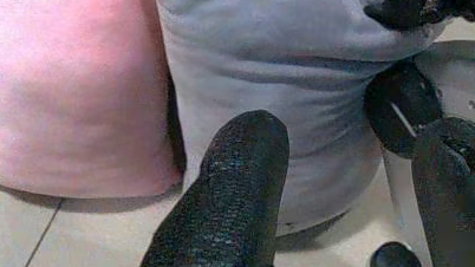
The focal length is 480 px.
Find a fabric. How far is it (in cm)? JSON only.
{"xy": [266, 27], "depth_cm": 35.6}
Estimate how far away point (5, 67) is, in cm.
41.6
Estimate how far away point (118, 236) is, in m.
0.608
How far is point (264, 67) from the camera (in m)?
0.377
